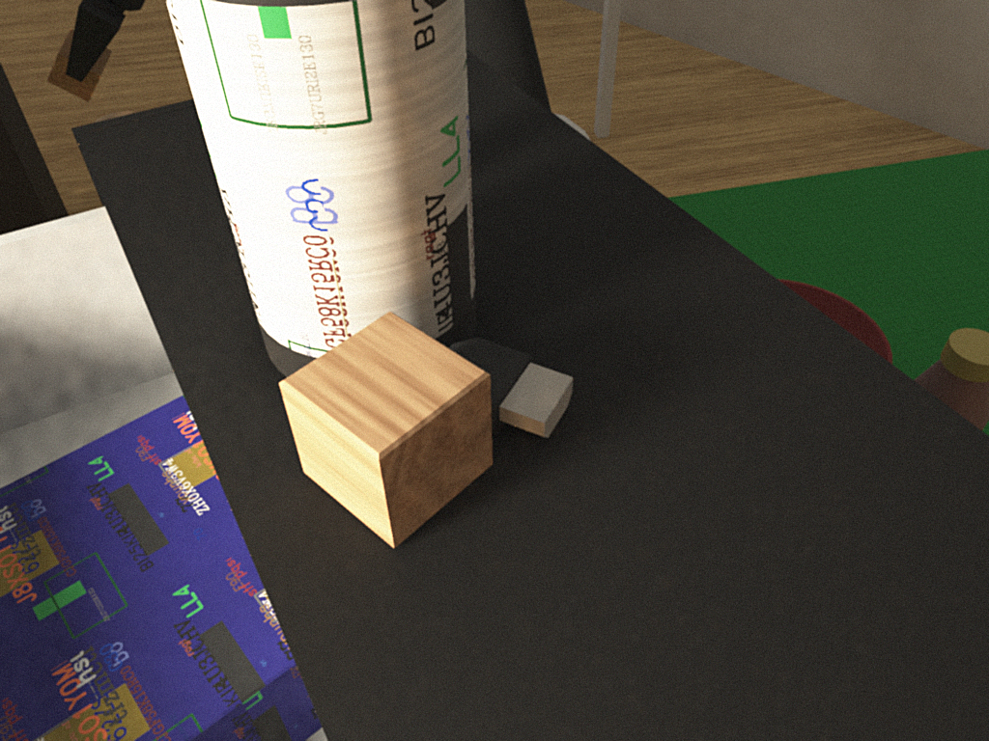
Input: Where along the depth axis is the point at x=137, y=584, counting from the camera? Answer in cm.
Output: The camera is 28.6 centimetres from the point at x=137, y=584.
Input: please estimate depth for the block seen at x=391, y=425
Answer in cm.
Output: The block seen at x=391, y=425 sits about 18.2 centimetres away.
Input: Is the point at x=225, y=564 nearer the camera than the point at x=337, y=205 is?
Output: no
Input: Report the depth value at the point at x=974, y=451. Answer in cm.
Output: Roughly 22.0 centimetres from the viewpoint.
